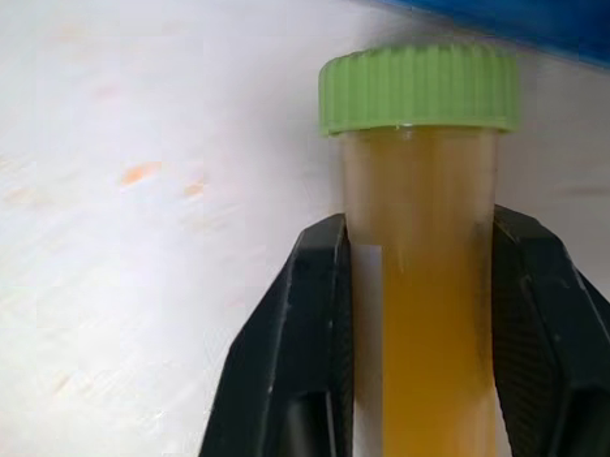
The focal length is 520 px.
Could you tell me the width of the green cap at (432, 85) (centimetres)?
1.1 centimetres
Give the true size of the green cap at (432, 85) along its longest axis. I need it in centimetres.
3.2 centimetres
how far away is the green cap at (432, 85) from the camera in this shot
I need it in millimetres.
75 millimetres
